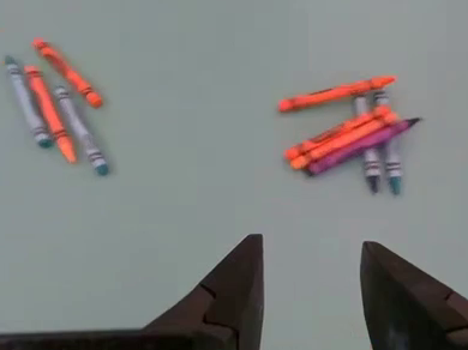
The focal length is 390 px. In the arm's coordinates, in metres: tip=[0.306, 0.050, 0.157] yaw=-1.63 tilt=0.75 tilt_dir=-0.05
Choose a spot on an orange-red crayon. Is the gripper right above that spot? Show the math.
Orange-red crayon: pixel (48, 52)
Spot straight below the gripper: (297, 311)
Offset right in the picture ~ -0.197 m
Offset up in the picture ~ 0.197 m
Picture right, in the arm's axes = (cos(yaw), sin(yaw)) = (cos(-1.63), sin(-1.63)) = (-0.059, -0.998)
Picture up, in the arm's axes = (-sin(yaw), cos(yaw)) = (0.998, -0.059)
Move = offset right * picture right + offset up * picture up = -0.197 * (-0.059, -0.998) + 0.197 * (0.998, -0.059) = (0.208, 0.185) m
Goal = tip + move = (0.306, 0.050) + (0.208, 0.185) = (0.514, 0.235) m
Length of the move = sqrt(0.208**2 + 0.185**2) = 0.278 m
Lined up (within 0.02 m)? 0.278 >= 0.02, so no
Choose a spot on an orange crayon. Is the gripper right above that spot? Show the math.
Orange crayon: pixel (343, 90)
Spot straight below the gripper: (297, 311)
Offset right in the picture ~ 0.038 m
Offset up in the picture ~ 0.162 m
Picture right, in the arm's axes = (cos(yaw), sin(yaw)) = (cos(-1.63), sin(-1.63)) = (-0.059, -0.998)
Picture up, in the arm's axes = (-sin(yaw), cos(yaw)) = (0.998, -0.059)
Move = offset right * picture right + offset up * picture up = 0.038 * (-0.059, -0.998) + 0.162 * (0.998, -0.059) = (0.159, -0.047) m
Goal = tip + move = (0.306, 0.050) + (0.159, -0.047) = (0.465, 0.003) m
Length of the move = sqrt(0.159**2 + (-0.047)**2) = 0.166 m
Lined up (within 0.02 m)? 0.166 >= 0.02, so no
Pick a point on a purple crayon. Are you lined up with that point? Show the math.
Purple crayon: pixel (384, 134)
Spot straight below the gripper: (297, 311)
Offset right in the picture ~ 0.065 m
Offset up in the picture ~ 0.121 m
Picture right, in the arm's axes = (cos(yaw), sin(yaw)) = (cos(-1.63), sin(-1.63)) = (-0.059, -0.998)
Picture up, in the arm's axes = (-sin(yaw), cos(yaw)) = (0.998, -0.059)
Move = offset right * picture right + offset up * picture up = 0.065 * (-0.059, -0.998) + 0.121 * (0.998, -0.059) = (0.117, -0.072) m
Goal = tip + move = (0.306, 0.050) + (0.117, -0.072) = (0.423, -0.022) m
Length of the move = sqrt(0.117**2 + (-0.072)**2) = 0.137 m
Lined up (within 0.02 m)? 0.137 >= 0.02, so no
